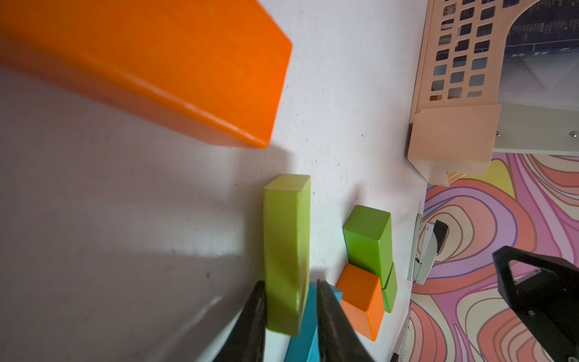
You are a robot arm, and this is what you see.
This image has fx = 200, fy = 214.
the upright lime block @ x=286, y=238 from fingertips, gripper axes = left 2 mm, up 30 mm, forward 1 mm
